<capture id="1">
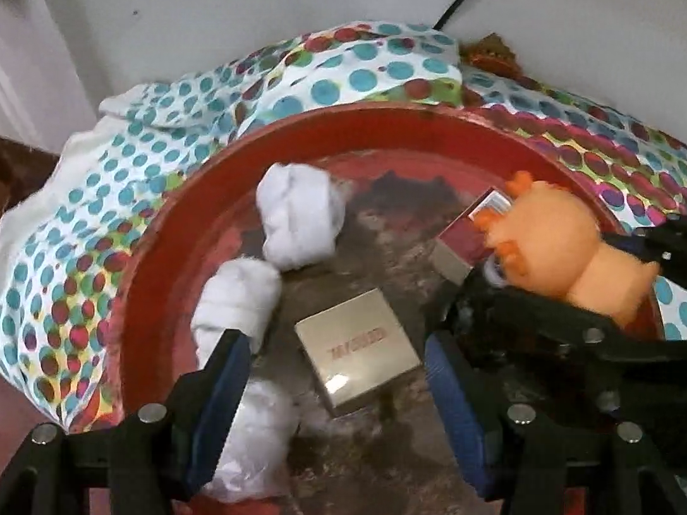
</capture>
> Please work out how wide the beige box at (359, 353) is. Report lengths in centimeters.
4.5 cm
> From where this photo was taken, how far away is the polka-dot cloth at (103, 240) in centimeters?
36.1 cm
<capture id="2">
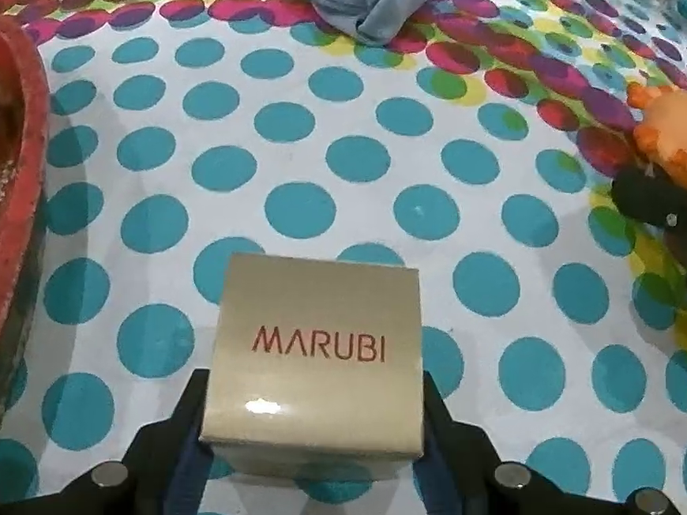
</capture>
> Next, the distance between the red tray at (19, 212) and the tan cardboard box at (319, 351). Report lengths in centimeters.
9.1 cm
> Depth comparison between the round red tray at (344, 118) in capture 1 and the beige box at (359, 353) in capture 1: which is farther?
the round red tray
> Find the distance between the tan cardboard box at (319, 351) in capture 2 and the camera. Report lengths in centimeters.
9.2 cm
